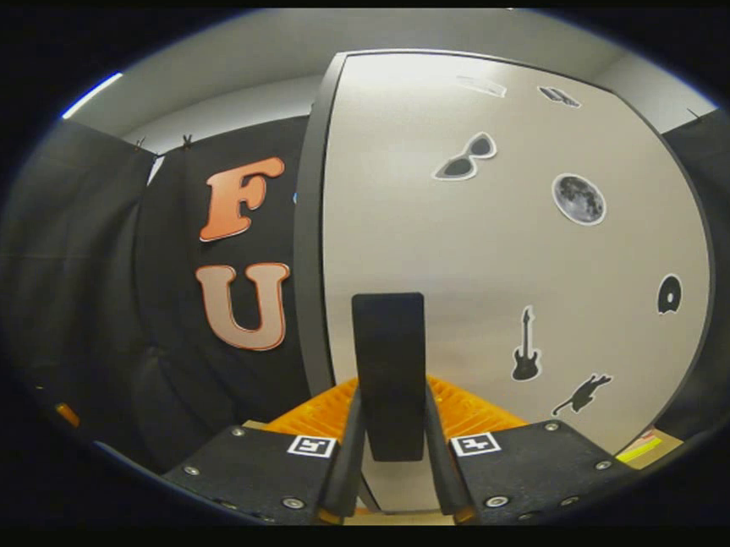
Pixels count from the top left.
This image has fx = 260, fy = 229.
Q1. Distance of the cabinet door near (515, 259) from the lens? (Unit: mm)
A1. 136

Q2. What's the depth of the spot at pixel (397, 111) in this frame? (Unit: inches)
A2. 5.7

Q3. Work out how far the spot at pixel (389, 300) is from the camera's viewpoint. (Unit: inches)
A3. 4.5

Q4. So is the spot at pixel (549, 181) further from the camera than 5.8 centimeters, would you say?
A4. Yes.

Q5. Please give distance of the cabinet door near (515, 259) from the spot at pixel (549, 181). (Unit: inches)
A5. 2.9

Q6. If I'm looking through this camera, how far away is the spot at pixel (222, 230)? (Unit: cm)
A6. 64.8

